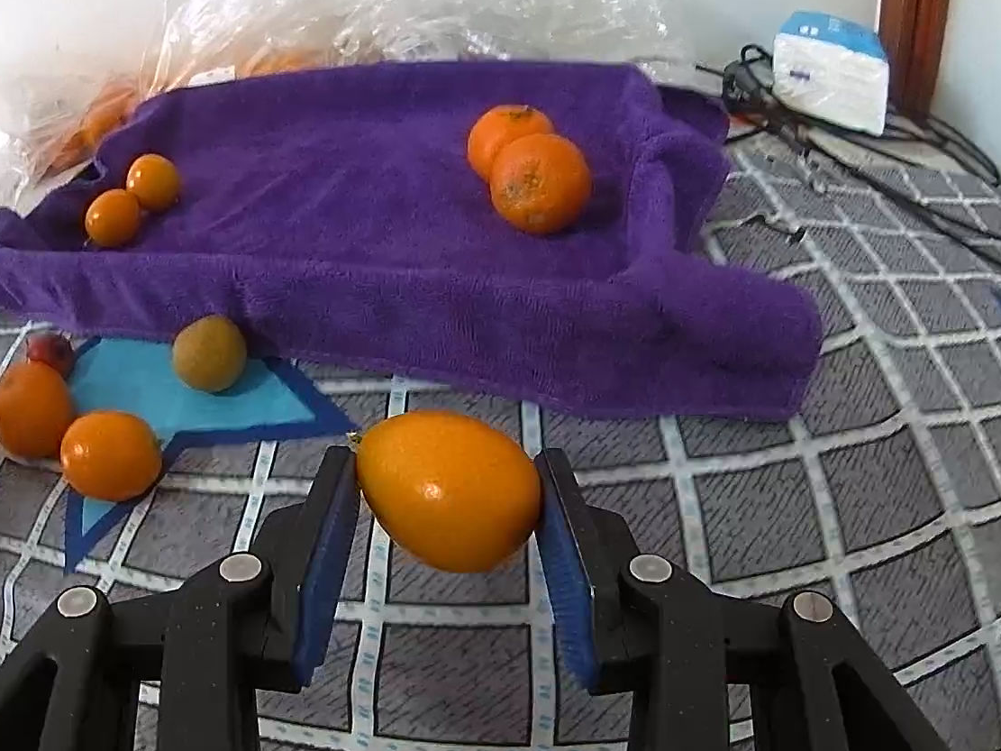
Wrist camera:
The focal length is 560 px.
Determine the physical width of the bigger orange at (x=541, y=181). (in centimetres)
4.0
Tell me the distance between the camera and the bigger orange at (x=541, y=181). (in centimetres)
21.0
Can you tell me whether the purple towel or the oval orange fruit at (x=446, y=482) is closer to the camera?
oval orange fruit
